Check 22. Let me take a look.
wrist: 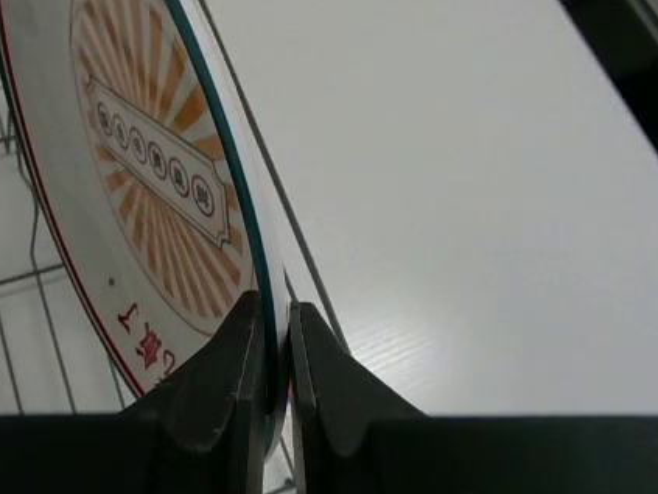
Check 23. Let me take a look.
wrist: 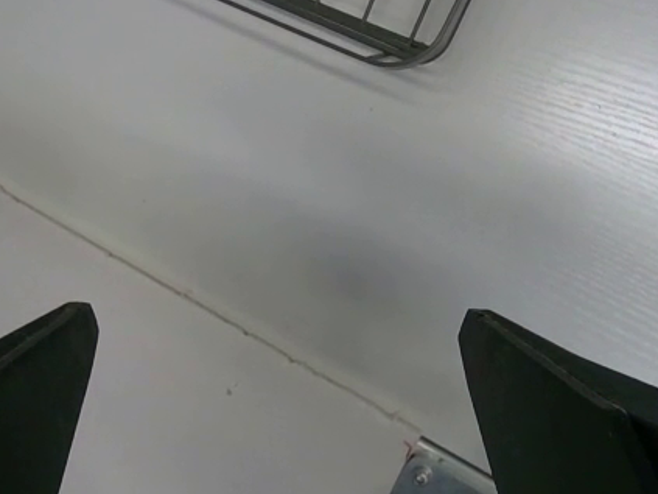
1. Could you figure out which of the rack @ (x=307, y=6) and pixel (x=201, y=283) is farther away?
pixel (x=201, y=283)
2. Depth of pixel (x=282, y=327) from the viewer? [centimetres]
39.7
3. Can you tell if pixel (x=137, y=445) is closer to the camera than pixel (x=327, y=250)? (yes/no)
no
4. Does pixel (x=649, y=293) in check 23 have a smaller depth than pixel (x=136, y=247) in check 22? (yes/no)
no
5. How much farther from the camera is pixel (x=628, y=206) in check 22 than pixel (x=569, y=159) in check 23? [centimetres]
24.9
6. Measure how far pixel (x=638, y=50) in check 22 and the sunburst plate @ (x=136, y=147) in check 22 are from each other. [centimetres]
80.7
